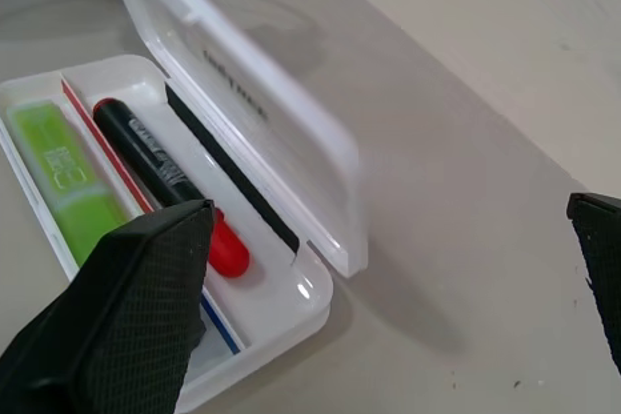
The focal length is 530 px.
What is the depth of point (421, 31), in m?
0.438
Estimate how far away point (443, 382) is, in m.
0.218
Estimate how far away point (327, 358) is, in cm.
22.0
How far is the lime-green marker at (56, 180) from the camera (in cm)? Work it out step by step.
Real size: about 2.5 cm
Edges: (38, 190), (90, 163)
Size in the image = sqrt((90 - 38)^2 + (190 - 163)^2) = 59 px
Depth = focal length * real size / size in the image = 530 * 2.5 / 59 = 22.5 cm
